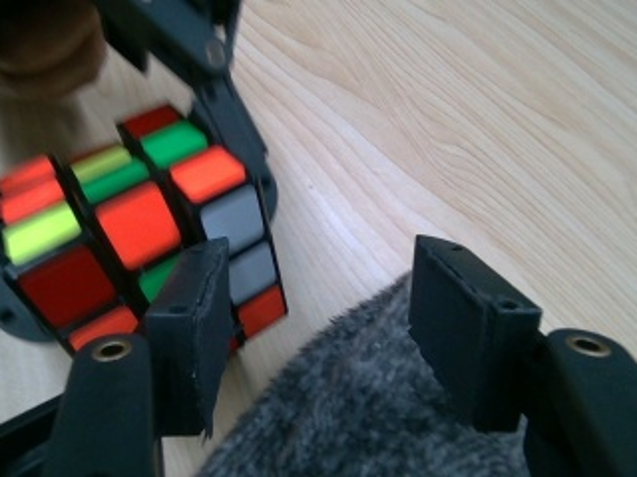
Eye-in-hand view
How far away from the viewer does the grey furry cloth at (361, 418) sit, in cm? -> roughly 12.4 centimetres
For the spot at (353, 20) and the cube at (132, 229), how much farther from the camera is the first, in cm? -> roughly 19.1 centimetres
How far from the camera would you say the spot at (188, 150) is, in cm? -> roughly 10.9 centimetres
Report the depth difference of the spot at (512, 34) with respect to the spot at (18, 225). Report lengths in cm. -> roughly 21.1 centimetres
